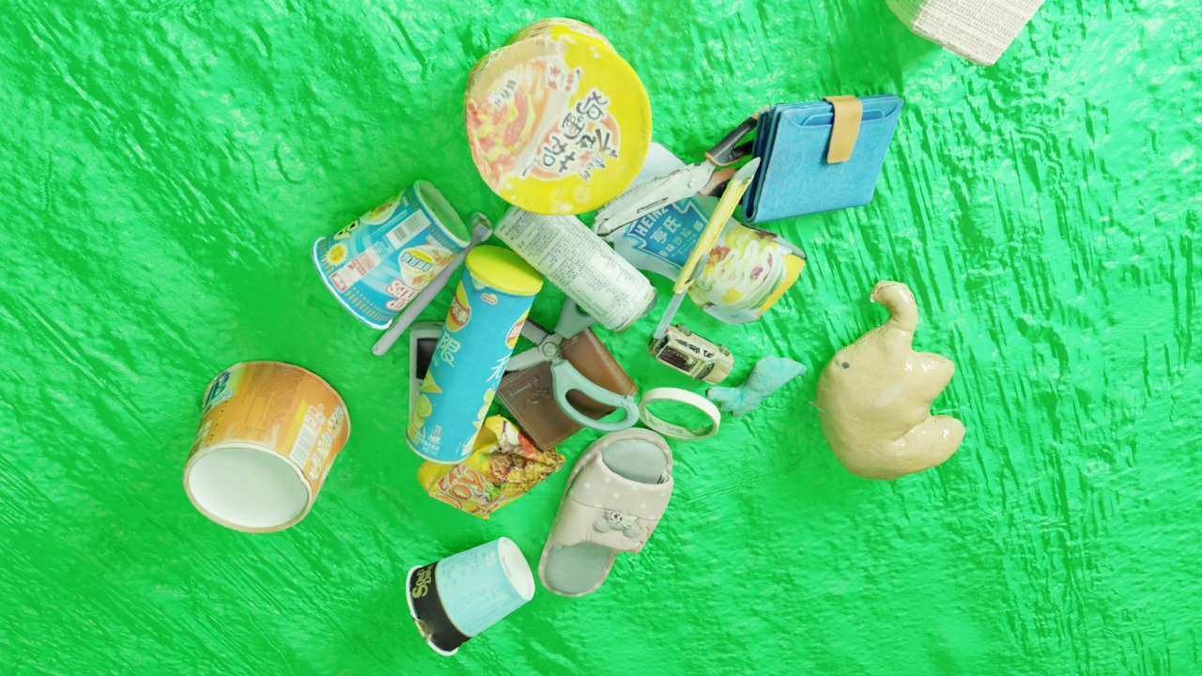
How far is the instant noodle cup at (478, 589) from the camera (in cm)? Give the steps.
Edge pixels: (414, 622), (526, 561)
Real size ≈ 14.9 cm
Size in the image = √((526 − 414)² + (622 − 561)²) = 128 px
Focal length ≈ 860 px
Distance from the camera = focal length × real size ÷ size in the image = 860 × 14.9 ÷ 128 = 100.1 cm
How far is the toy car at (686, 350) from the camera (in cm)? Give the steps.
Edge pixels: (654, 339), (726, 377)
Real size ≈ 8.2 cm
Size in the image = √((726 − 654)² + (377 − 339)²) = 81 px
Distance from the camera = focal length × real size ÷ size in the image = 860 × 8.2 ÷ 81 = 87.1 cm
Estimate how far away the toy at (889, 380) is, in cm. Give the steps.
Edge pixels: (889, 281), (889, 480)
Real size ≈ 20.2 cm
Size in the image = 480 − 281 = 199 px
Distance from the camera = focal length × real size ÷ size in the image = 860 × 20.2 ÷ 199 = 87.3 cm
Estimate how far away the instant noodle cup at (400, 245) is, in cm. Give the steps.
Edge pixels: (441, 193), (335, 298)
Real size ≈ 13.0 cm
Size in the image = √((441 − 335)² + (298 − 193)²) = 149 px
Distance from the camera = focal length × real size ÷ size in the image = 860 × 13.0 ÷ 149 = 75.0 cm
